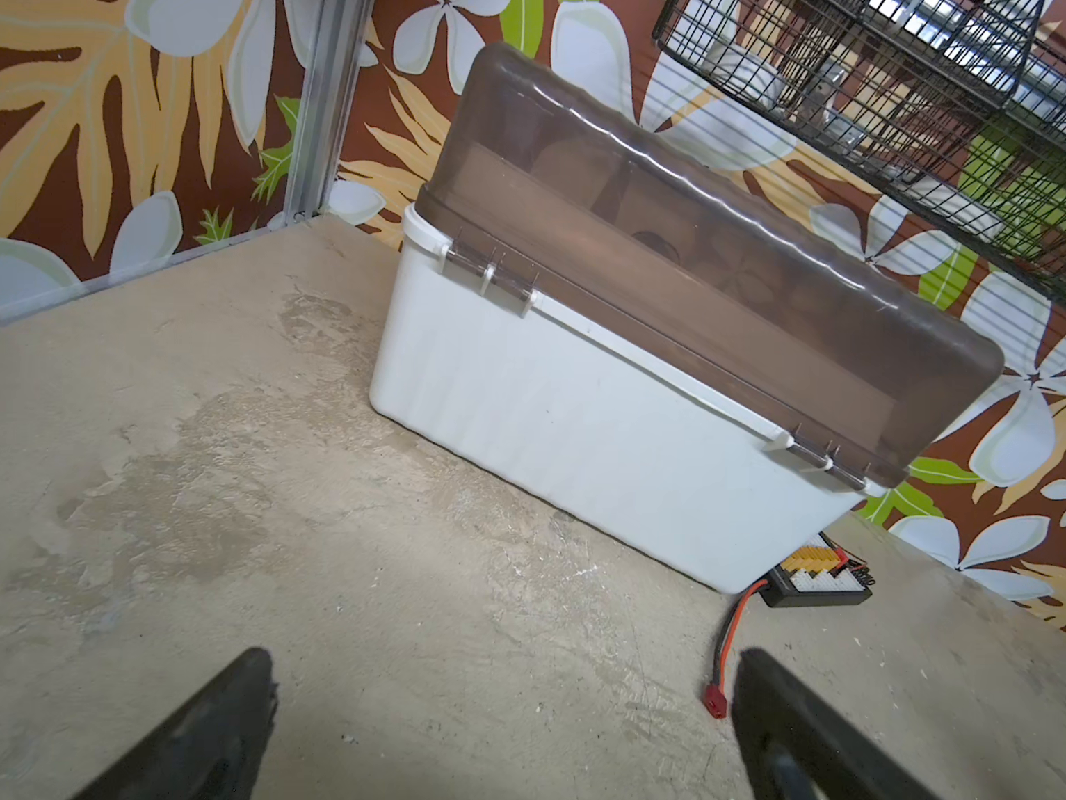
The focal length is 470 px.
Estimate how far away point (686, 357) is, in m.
0.260
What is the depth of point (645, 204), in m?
0.236
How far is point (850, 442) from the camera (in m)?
0.266
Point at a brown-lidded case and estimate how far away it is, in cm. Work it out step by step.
Location: (555, 189)
Endpoints: (451, 127), (946, 425)
Size in the image = √((946 - 451)² + (425 - 127)²) = 578 px
Actual size ≈ 30.5 cm
Depth = focal length × actual size / size in the image = 470 × 30.5 / 578 = 24.8 cm
